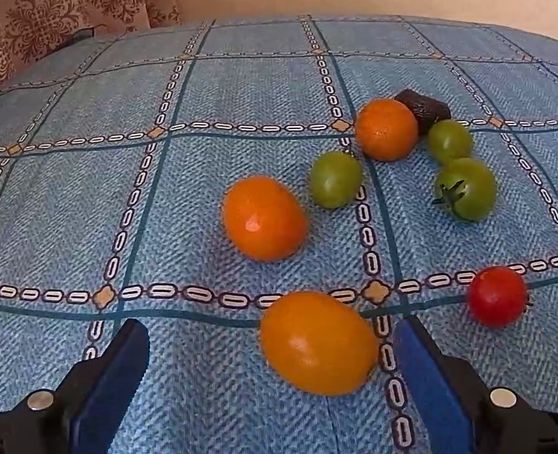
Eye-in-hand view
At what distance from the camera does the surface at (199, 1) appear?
I'd estimate 95.1 centimetres.
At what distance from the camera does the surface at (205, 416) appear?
I'd estimate 12.7 centimetres.
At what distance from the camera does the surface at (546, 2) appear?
I'd estimate 83.4 centimetres.
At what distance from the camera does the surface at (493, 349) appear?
I'd estimate 14.1 centimetres.
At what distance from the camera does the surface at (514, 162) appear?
I'd estimate 22.3 centimetres.
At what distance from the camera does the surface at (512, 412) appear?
I'd estimate 6.4 centimetres.
